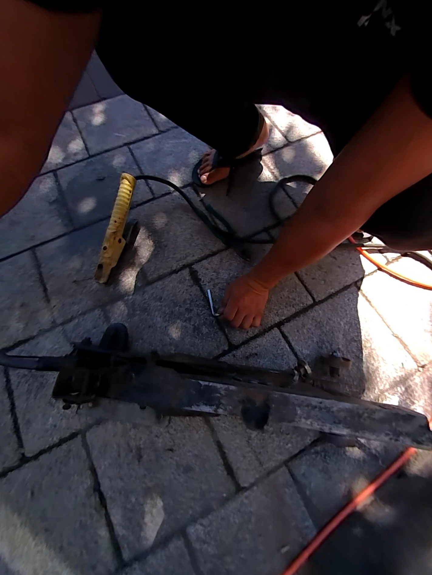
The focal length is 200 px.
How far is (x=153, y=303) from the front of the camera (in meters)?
0.53

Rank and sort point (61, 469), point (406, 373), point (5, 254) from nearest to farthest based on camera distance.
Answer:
point (61, 469), point (406, 373), point (5, 254)

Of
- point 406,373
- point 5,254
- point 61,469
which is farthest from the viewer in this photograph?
point 5,254

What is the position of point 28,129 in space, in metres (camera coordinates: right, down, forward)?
(-0.229, -0.193, 0.248)

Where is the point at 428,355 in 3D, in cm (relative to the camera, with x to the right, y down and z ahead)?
(50.8, 16.3, 48.8)

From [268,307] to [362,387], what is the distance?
0.909 ft

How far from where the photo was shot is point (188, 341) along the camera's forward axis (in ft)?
1.66

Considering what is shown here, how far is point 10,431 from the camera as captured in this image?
44.5 centimetres

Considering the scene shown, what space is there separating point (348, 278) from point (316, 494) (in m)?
0.49

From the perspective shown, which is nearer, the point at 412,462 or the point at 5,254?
the point at 412,462

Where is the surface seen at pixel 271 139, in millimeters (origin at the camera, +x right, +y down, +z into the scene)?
(191, -508, 699)

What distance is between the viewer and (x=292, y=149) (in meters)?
0.68

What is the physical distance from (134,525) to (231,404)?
37.1cm

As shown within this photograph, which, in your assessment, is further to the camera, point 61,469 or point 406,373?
point 406,373

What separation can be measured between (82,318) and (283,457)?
56.4 centimetres

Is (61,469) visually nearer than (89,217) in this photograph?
Yes

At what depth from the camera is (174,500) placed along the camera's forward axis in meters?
0.41

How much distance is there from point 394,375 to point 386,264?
0.29 meters

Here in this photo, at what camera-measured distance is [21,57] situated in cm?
21.3

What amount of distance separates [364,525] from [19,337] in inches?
32.60

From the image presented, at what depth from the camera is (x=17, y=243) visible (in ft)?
1.87

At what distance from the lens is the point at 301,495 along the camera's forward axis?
412 mm

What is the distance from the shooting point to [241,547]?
0.39m
